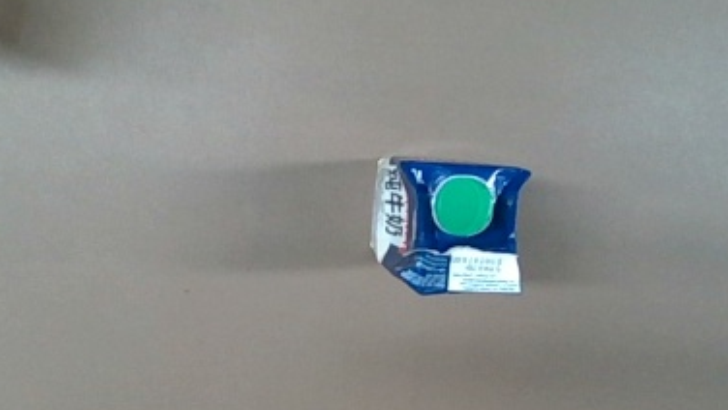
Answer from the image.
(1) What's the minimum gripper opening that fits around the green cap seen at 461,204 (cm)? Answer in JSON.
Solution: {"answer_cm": 3.2}
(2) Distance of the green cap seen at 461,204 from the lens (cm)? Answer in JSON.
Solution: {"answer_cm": 39.1}
